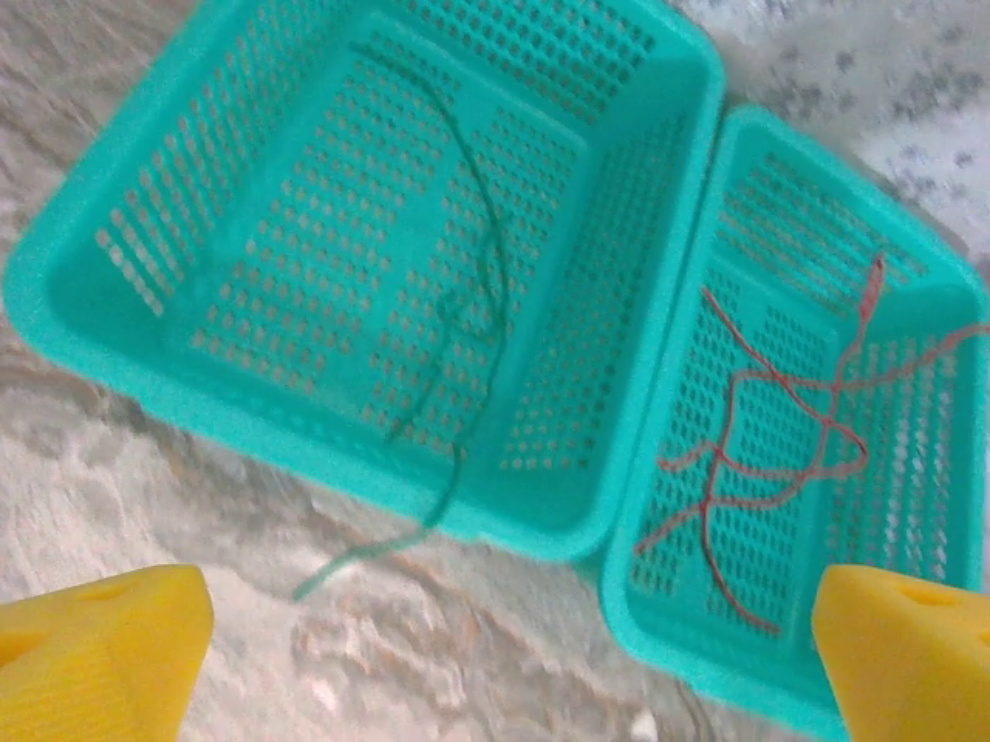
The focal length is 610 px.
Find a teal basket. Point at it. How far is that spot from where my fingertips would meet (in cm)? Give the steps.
Where the fingertips would meet: at (511, 600), depth ≈ 9.3 cm
Teal basket: at (249, 255), depth ≈ 34.6 cm
Forward = object depth - fingertip depth = 34.6 - 9.3 = 25.3 cm
Right of the fingertips ≈ -14.6 cm
Down from the fingertips ≈ -10.2 cm
Straight-line distance = √(forward² + right² + down²) = √(25.3² + (-14.6)² + (-10.2)²) = 30.9 cm
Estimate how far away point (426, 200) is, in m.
0.400
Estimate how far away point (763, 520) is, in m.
0.448
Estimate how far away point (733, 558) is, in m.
0.430
